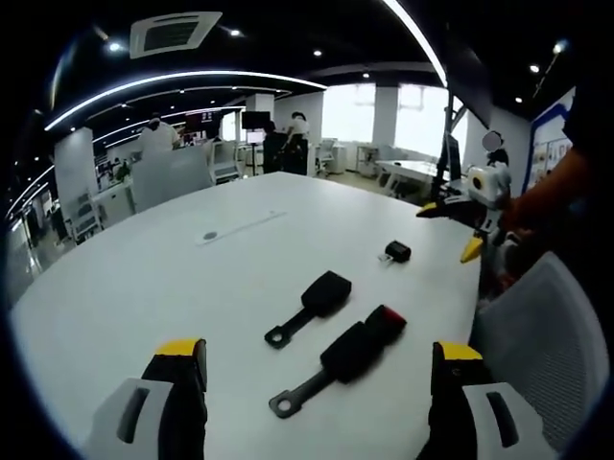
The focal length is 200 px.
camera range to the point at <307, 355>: 23 cm
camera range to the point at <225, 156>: 234 cm
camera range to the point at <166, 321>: 25 cm
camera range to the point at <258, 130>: 319 cm
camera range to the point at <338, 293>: 30 cm
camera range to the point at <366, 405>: 17 cm
